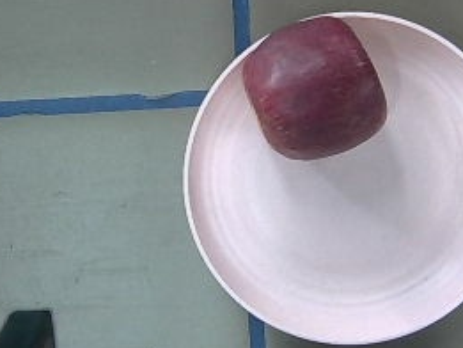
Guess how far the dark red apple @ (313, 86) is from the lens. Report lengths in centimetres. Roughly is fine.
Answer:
43 centimetres
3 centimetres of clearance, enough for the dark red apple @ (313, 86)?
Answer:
no
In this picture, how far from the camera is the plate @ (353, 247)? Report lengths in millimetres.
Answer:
514 millimetres
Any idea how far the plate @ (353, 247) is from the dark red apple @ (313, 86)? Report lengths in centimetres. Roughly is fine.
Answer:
13 centimetres
